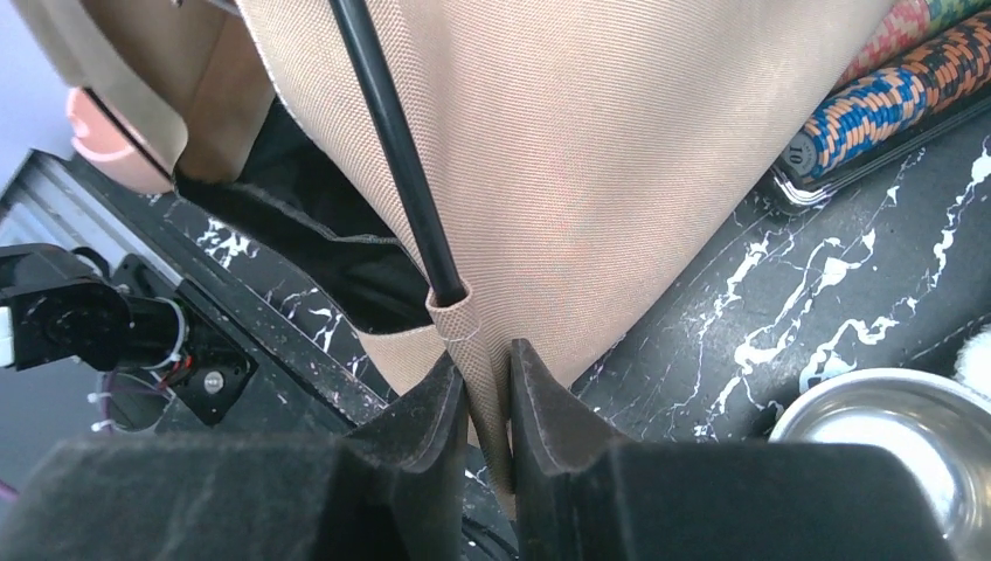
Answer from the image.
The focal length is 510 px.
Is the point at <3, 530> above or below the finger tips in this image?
below
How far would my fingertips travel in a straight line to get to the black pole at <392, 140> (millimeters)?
about 73 millimeters
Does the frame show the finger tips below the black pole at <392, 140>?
yes
